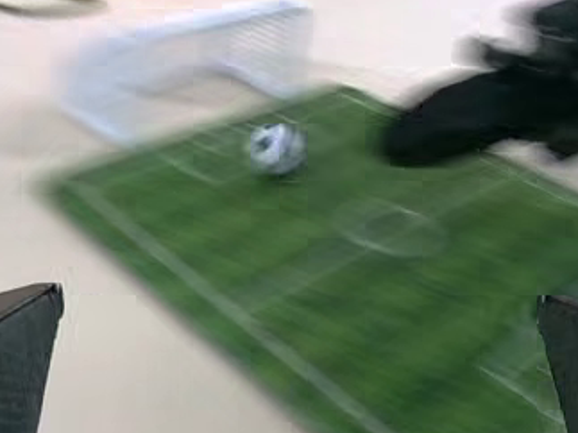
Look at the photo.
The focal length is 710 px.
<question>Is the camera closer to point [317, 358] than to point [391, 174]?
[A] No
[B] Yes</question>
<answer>B</answer>
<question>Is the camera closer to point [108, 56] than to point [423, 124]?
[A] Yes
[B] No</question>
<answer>B</answer>
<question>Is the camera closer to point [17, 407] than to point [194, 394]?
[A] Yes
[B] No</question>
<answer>A</answer>
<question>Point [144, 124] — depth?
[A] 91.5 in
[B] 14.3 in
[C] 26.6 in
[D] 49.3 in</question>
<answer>B</answer>
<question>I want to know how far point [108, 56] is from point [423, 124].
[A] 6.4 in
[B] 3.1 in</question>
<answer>A</answer>
